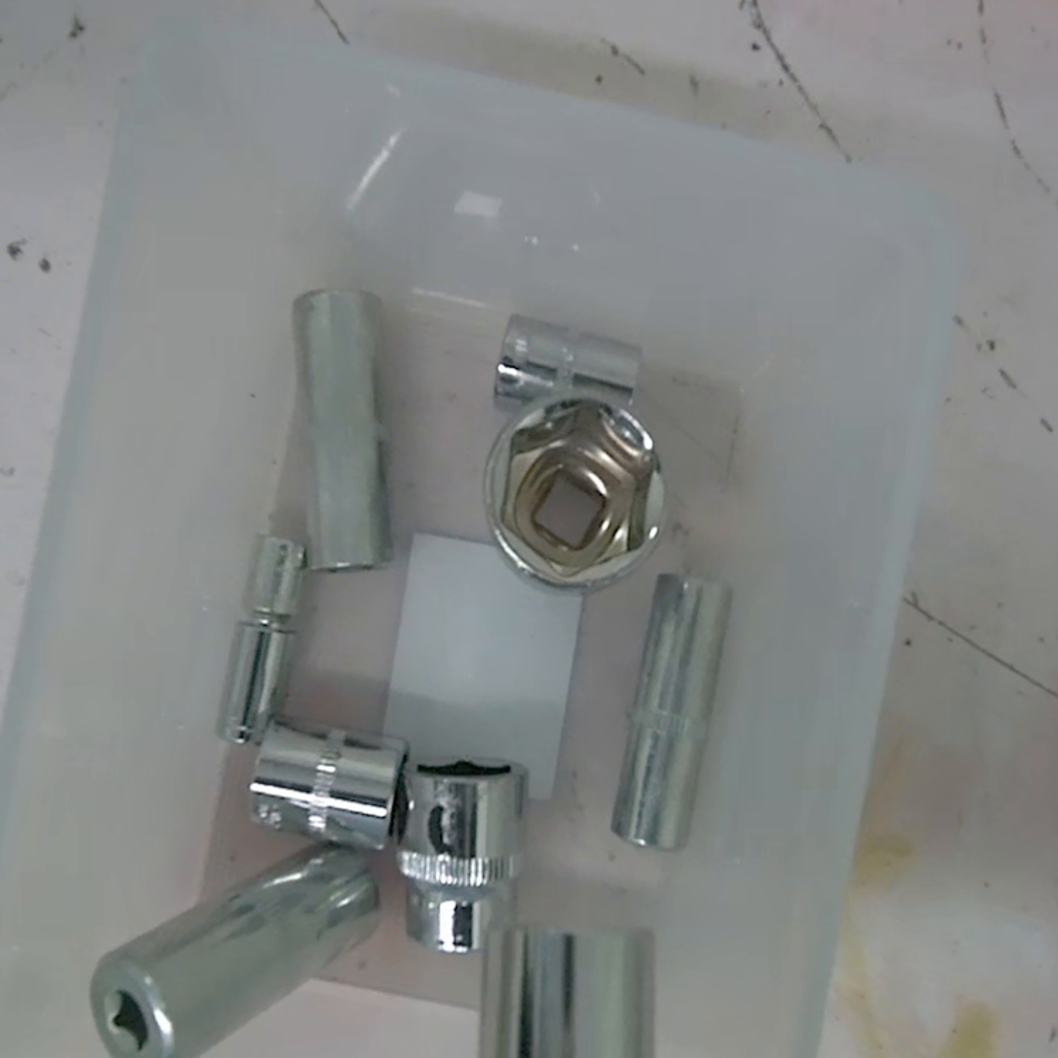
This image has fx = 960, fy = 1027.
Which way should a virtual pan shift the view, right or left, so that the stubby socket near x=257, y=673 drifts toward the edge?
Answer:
Right
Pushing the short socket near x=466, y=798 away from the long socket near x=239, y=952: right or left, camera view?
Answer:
Right
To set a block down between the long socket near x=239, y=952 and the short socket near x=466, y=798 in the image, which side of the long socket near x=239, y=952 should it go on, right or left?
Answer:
Right
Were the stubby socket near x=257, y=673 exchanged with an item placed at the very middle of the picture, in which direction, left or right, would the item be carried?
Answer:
Left
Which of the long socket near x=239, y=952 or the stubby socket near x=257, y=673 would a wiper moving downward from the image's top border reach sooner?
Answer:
The stubby socket
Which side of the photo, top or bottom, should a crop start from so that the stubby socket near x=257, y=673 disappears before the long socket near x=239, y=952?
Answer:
Top
